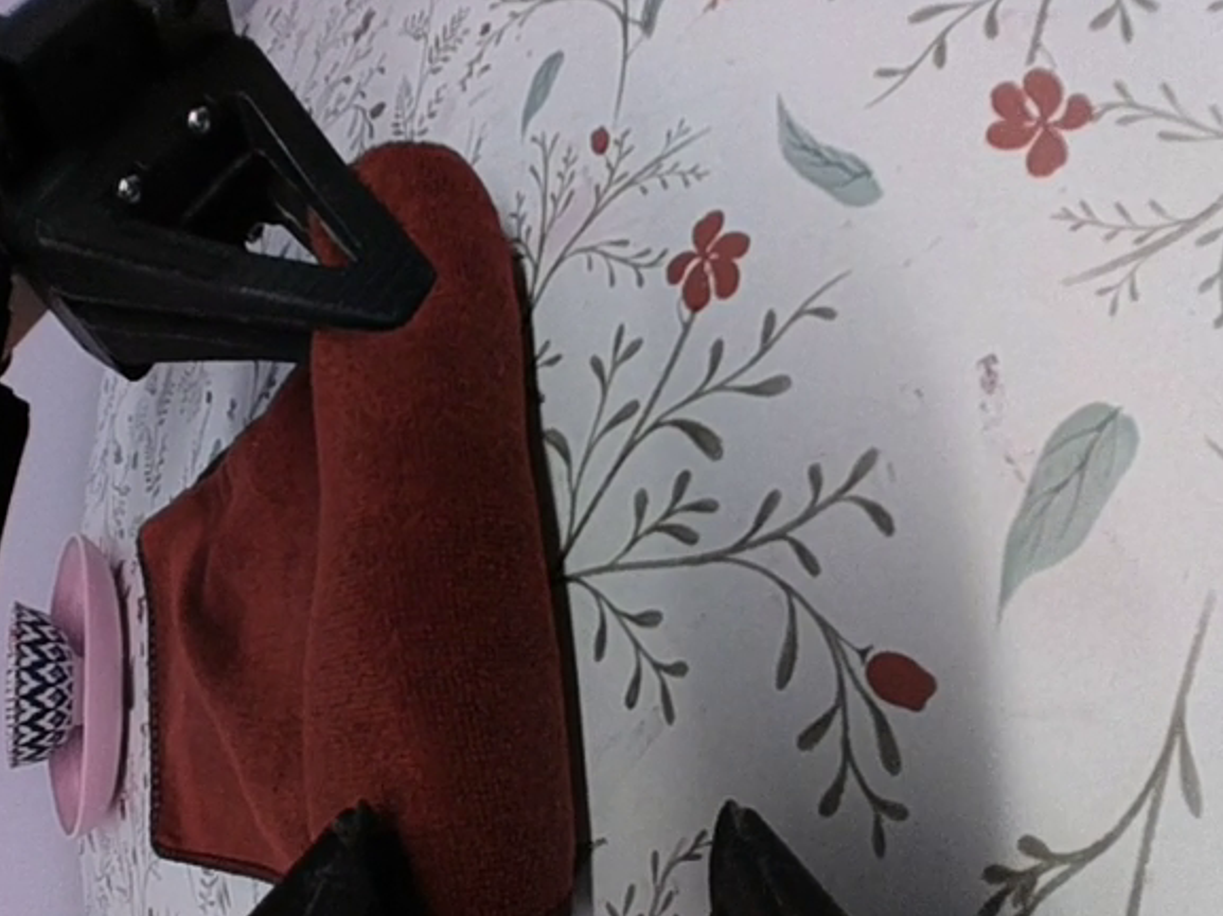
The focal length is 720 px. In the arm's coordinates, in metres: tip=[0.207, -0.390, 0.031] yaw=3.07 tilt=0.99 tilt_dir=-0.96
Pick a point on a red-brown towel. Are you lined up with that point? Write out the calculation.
Red-brown towel: pixel (355, 652)
Where the gripper would land if lowered vertically: (654, 814)
Gap right in the image ≈ -0.033 m
Gap up in the image ≈ 0.028 m
Image right, in the arm's axes = (cos(yaw), sin(yaw)) = (cos(3.07), sin(3.07)) = (-0.997, 0.072)
Image up, in the arm's axes = (-sin(yaw), cos(yaw)) = (-0.072, -0.997)
Move = gap right × image right + gap up × image up = -0.033 × (-0.997, 0.072) + 0.028 × (-0.072, -0.997) = (0.031, -0.030) m
New position = tip + move = (0.207, -0.390) + (0.031, -0.030) = (0.238, -0.420) m
Distance to move = √(0.031² + (-0.030)²) = 0.043 m
Lined up (within 0.02 m)? 0.043 ≥ 0.02, so no
